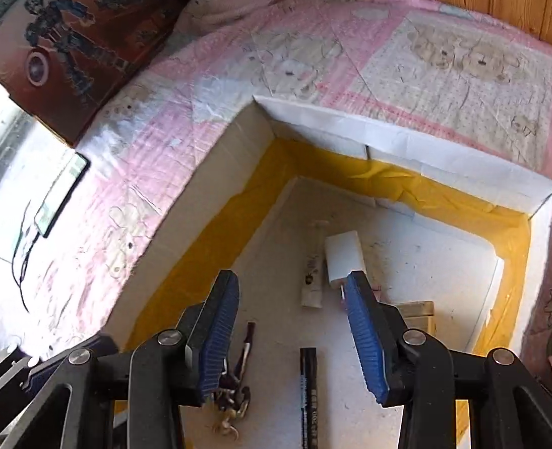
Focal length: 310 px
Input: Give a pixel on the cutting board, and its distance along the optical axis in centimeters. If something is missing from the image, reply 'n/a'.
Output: n/a
Input: distance camera point column 75, row 78
I need it in centimeters.
Output: From the lens, point column 75, row 78 is about 48.2 cm away.
Input: So how far away from us is point column 491, row 288 in this picture? I need it in centimeters.
Output: The distance between the camera and point column 491, row 288 comes out to 21.0 cm.
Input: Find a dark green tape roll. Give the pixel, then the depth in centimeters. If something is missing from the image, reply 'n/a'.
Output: n/a
Input: Find a small tube. Give the pixel, then the depth in centimeters. If something is missing from the image, reply 'n/a'.
Output: column 314, row 270, 26.6 cm
